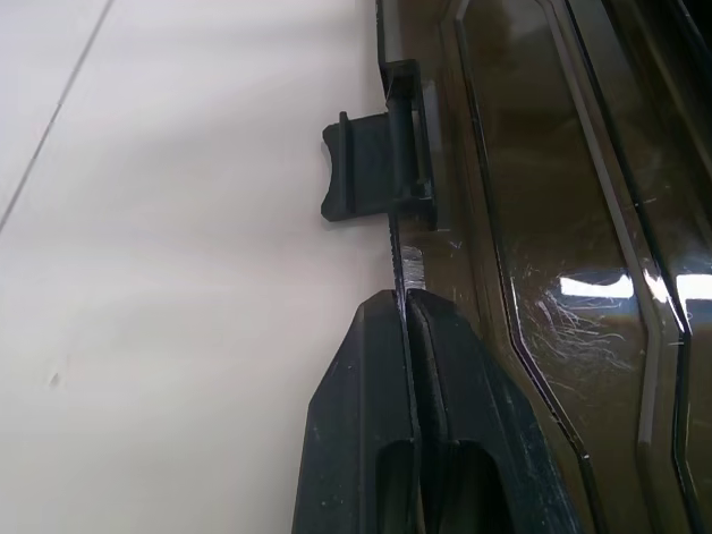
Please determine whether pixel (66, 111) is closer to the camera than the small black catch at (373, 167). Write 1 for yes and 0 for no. 0
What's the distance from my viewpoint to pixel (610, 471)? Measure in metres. approximately 0.081 metres
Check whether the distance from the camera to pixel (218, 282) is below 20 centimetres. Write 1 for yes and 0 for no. 1
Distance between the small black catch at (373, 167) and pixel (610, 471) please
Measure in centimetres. approximately 8.4 centimetres
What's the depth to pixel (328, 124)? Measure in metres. approximately 0.137 metres
